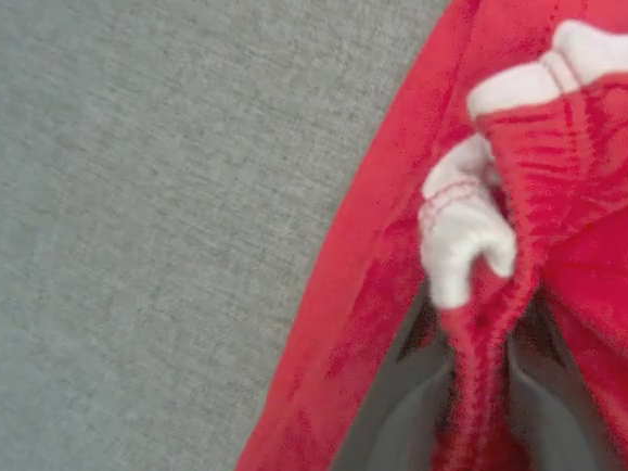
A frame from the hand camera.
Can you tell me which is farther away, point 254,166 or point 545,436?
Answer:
Point 254,166
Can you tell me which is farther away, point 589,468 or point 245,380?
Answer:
Point 245,380
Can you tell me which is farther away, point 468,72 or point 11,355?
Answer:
Point 11,355
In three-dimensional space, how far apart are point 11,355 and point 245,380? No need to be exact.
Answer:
64 millimetres
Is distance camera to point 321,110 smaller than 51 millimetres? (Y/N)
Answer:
N
